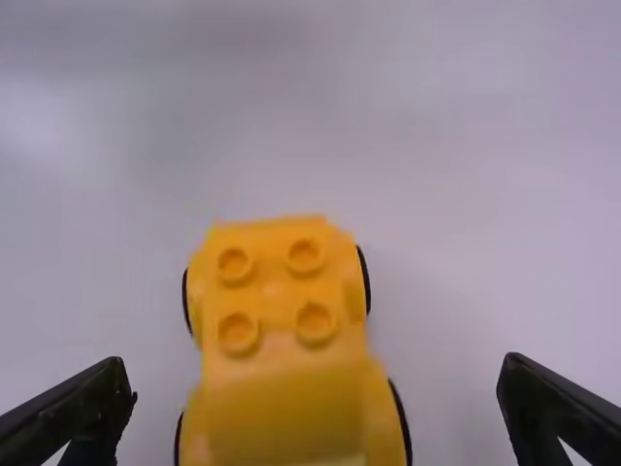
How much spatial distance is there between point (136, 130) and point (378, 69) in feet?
0.491

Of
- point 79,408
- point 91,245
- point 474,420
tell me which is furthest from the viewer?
point 91,245

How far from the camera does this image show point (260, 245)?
3.65 inches

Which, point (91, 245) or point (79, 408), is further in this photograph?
point (91, 245)

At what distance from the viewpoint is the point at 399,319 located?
145 millimetres

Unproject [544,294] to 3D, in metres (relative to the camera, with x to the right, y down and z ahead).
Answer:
(0.092, 0.022, 0.149)

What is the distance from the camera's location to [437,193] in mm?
179

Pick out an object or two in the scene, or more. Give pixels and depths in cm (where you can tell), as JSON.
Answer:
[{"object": "bumps", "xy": [238, 333], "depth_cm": 8.2}, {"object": "wheels", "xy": [366, 280]}, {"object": "yellow taxi", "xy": [282, 302], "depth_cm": 8.5}]

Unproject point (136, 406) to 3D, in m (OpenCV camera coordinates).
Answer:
(-0.060, 0.058, 0.130)

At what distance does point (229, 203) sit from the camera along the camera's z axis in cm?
17.9

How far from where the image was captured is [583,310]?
0.145m

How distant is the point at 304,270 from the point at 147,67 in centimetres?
22.4

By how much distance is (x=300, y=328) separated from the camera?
81mm

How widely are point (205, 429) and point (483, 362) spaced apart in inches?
3.98

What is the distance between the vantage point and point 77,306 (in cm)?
15.1

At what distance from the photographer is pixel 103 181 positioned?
189mm

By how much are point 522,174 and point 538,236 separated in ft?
0.121

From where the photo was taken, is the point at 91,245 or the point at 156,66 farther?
the point at 156,66
